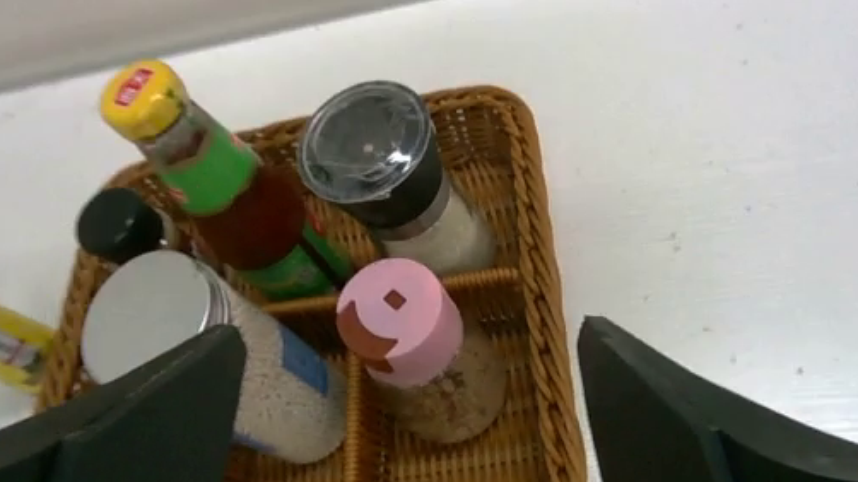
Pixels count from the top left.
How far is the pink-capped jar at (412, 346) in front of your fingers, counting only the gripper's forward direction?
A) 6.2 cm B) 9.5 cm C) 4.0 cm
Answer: A) 6.2 cm
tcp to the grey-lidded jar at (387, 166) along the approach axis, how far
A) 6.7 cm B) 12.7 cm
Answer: B) 12.7 cm
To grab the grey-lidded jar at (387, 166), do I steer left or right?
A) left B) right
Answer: A) left
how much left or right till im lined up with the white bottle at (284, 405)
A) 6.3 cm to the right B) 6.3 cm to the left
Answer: B) 6.3 cm to the left
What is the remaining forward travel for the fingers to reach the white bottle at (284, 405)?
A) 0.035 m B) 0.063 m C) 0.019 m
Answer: B) 0.063 m
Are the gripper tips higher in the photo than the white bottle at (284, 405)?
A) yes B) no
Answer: A) yes
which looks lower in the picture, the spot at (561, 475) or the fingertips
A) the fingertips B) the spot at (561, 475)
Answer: B) the spot at (561, 475)
